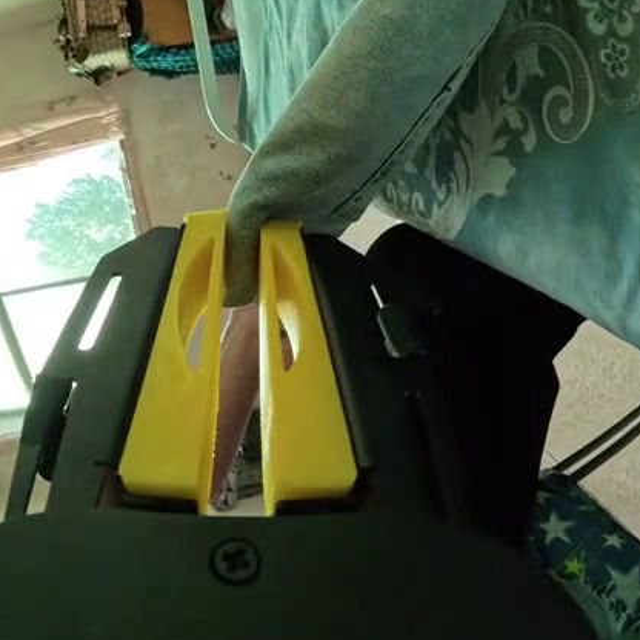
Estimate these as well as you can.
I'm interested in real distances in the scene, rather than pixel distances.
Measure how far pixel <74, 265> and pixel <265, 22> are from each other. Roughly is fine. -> 3.42 m
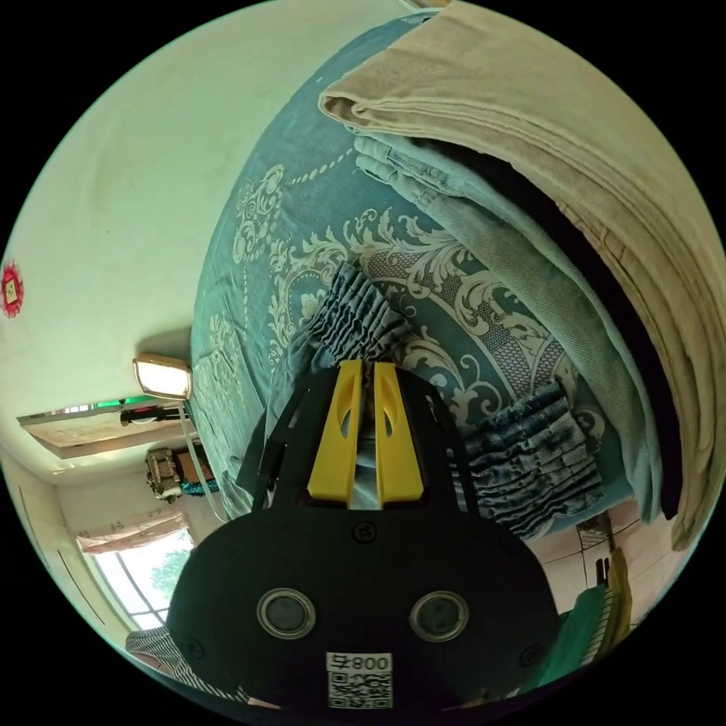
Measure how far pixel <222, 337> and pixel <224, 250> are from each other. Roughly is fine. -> 0.26 m
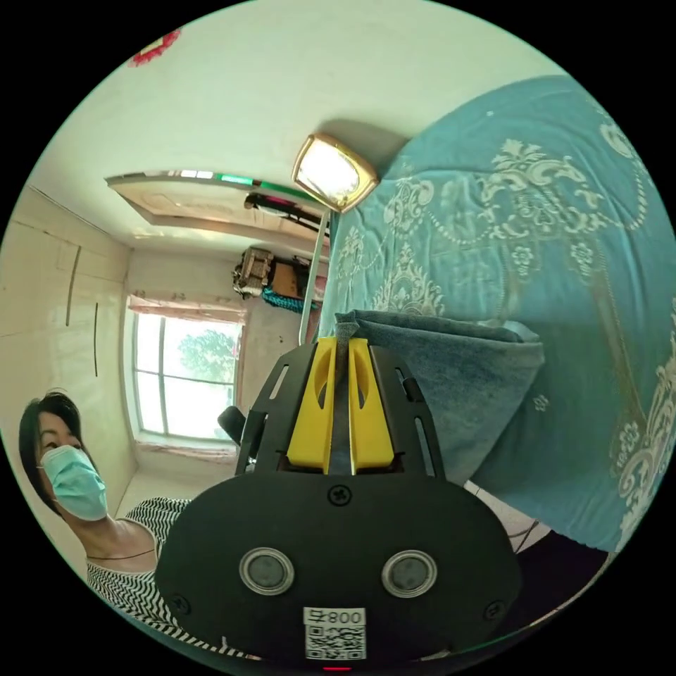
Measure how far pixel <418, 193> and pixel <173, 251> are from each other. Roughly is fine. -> 3.58 m
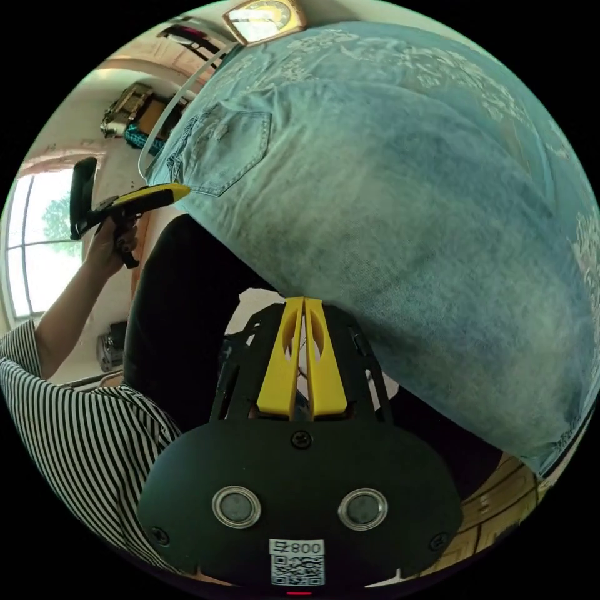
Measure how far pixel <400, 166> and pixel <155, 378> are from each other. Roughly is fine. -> 0.44 m
